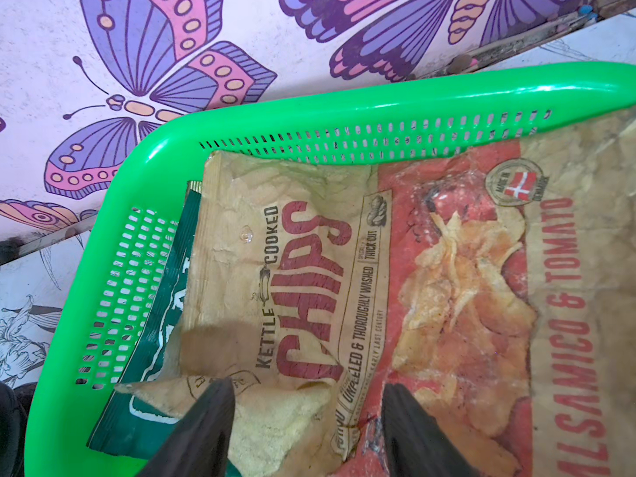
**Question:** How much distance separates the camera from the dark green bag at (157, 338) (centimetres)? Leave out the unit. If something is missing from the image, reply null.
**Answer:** 23.2

